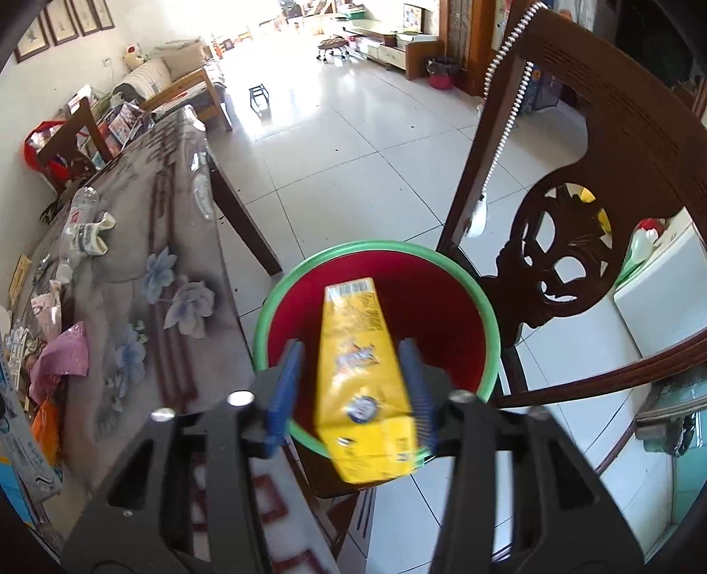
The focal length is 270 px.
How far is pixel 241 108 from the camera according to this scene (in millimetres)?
1955

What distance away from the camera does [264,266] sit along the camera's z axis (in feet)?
3.36

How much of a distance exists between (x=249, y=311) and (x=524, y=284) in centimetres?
95.9

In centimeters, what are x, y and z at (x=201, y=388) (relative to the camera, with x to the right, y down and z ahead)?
(-11.7, 8.7, 17.6)

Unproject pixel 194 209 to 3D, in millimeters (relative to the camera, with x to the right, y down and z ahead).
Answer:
(-189, -82, 282)

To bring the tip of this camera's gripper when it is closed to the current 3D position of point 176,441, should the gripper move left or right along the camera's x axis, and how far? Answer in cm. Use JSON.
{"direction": "left", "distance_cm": 4.9}

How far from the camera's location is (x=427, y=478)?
67.9 centimetres

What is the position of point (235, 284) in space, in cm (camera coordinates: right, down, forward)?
(-49.7, 3.2, 109.3)

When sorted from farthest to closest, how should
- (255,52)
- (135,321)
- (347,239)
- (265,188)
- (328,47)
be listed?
(255,52) → (328,47) → (265,188) → (347,239) → (135,321)

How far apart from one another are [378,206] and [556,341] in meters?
0.97

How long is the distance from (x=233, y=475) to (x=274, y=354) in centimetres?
23.4

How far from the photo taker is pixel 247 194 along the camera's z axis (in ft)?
4.44

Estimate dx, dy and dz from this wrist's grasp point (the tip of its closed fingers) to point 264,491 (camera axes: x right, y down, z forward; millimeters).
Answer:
(-63, 116, 12)

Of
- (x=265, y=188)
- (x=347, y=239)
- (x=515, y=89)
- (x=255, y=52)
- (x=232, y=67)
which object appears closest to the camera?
(x=515, y=89)

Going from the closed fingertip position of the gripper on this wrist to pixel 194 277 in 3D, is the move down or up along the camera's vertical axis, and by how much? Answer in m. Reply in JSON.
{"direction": "up", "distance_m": 0.037}

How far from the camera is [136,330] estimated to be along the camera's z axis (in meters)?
0.21

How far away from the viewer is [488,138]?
0.30 meters

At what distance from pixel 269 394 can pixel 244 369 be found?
143 mm

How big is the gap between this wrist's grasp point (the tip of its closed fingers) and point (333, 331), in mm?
15

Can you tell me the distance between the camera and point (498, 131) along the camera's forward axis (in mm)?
293

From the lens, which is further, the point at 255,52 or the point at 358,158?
the point at 255,52

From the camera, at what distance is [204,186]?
0.33m

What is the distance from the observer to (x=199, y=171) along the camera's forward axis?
0.34m

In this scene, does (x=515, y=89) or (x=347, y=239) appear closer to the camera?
(x=515, y=89)

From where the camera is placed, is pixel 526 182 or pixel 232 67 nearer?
pixel 526 182

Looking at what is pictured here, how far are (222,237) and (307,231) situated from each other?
0.45 meters

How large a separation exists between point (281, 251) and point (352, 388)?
1102 millimetres
